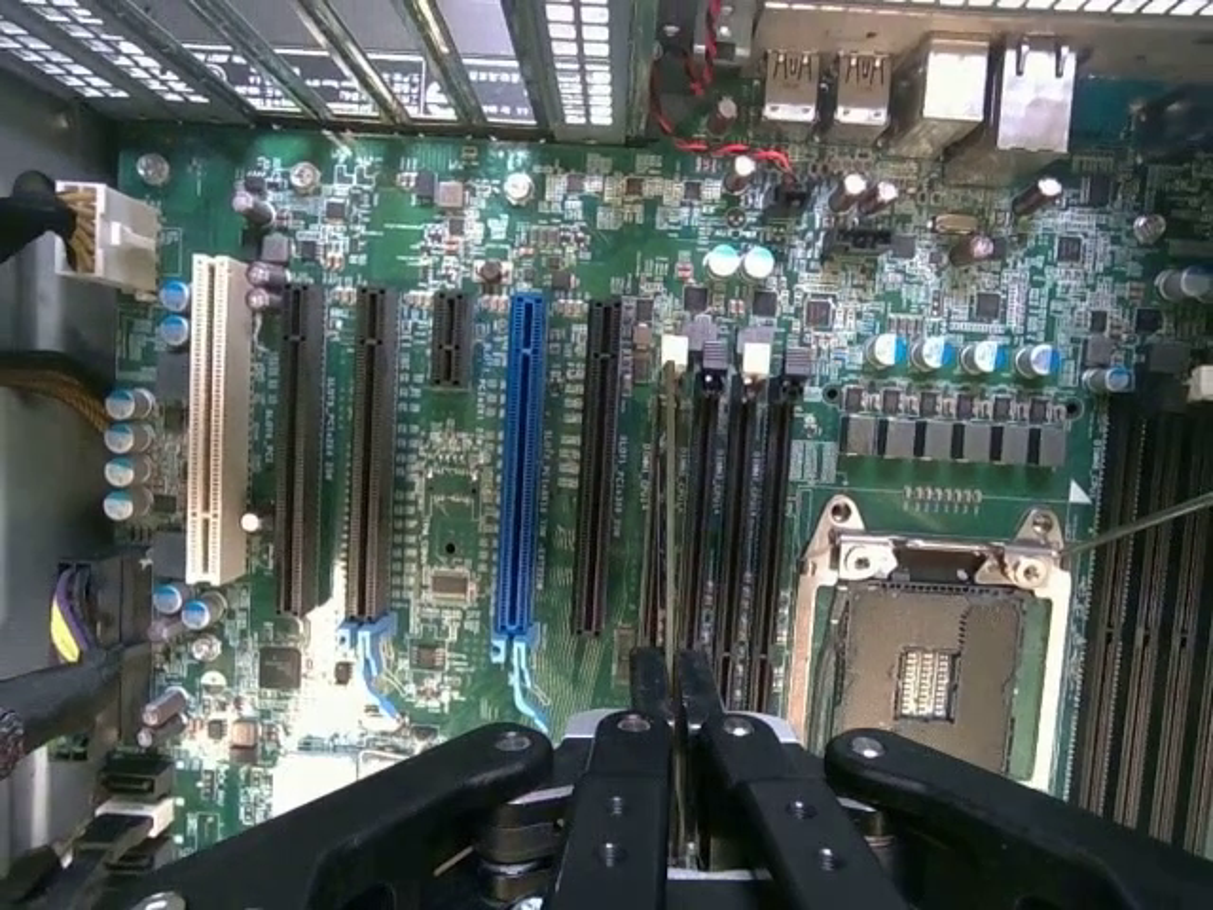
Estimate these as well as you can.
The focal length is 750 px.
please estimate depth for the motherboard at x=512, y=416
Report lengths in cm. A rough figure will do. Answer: 20
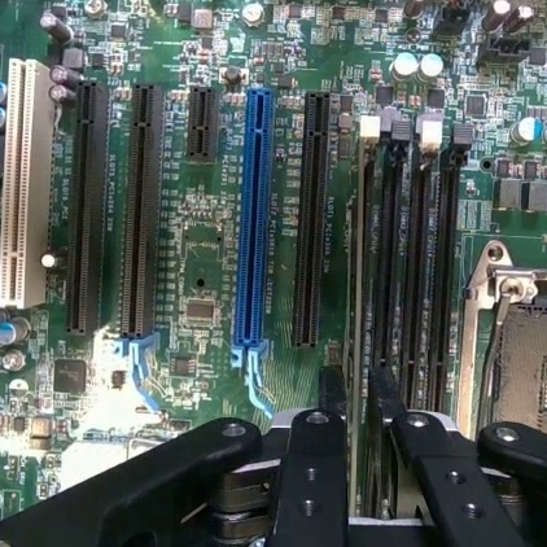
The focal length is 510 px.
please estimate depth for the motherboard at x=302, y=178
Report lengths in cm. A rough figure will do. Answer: 18
